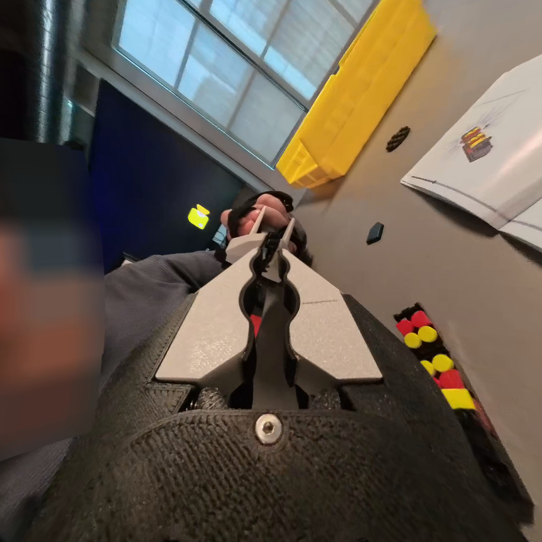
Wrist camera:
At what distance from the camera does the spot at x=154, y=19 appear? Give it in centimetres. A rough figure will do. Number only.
222

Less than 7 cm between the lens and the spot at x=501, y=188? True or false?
false

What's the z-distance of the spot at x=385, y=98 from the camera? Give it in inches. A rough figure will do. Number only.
15

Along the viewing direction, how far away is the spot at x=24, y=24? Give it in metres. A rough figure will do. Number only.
1.77

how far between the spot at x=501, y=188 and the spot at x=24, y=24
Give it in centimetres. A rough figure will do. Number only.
323

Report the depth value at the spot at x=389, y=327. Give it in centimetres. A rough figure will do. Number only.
15

